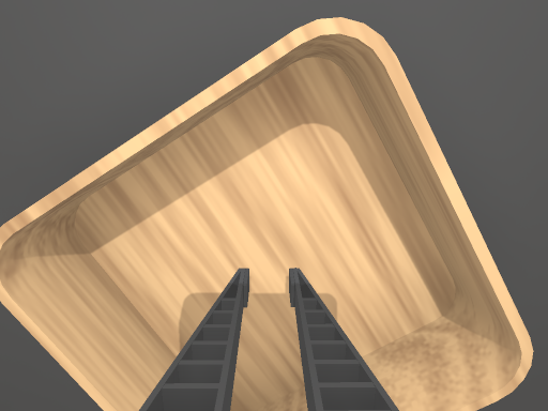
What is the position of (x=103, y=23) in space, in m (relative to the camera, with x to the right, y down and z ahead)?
(-0.068, -0.073, 0.138)

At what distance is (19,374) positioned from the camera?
0.606 feet

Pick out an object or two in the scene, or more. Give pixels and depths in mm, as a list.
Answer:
- tray (270, 208): 157 mm

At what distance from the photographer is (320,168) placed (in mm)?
152

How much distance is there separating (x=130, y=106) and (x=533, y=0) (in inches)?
6.67

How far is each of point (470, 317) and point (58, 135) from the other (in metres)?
0.200

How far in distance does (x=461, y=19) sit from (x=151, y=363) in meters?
0.200

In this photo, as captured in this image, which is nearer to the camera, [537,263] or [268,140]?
[268,140]

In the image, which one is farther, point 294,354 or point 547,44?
point 294,354

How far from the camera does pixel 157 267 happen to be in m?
0.165

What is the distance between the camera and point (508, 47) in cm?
14.2

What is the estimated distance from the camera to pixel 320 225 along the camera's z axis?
0.159 metres

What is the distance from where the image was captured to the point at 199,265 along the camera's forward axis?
16.5 cm

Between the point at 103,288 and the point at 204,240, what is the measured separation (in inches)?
2.00

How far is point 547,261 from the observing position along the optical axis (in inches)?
6.64

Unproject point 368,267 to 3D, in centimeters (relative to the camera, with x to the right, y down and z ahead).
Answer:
(4.5, 2.9, 16.5)

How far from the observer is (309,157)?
0.151 meters
